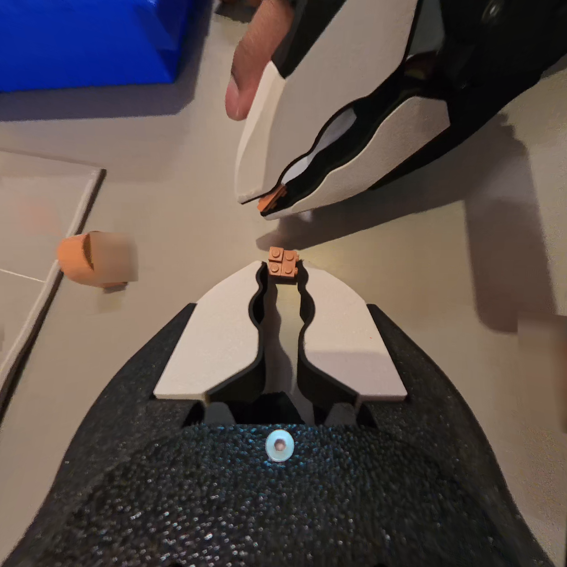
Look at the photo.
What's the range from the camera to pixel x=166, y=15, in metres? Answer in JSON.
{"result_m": 0.157}
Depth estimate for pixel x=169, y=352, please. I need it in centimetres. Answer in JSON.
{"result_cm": 7.3}
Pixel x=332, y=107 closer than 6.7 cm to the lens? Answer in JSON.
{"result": false}
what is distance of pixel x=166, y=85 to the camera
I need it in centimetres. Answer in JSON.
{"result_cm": 19.7}
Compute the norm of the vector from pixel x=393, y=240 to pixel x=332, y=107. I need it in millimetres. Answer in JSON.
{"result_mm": 90}
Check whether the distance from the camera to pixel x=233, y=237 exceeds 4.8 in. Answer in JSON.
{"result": true}
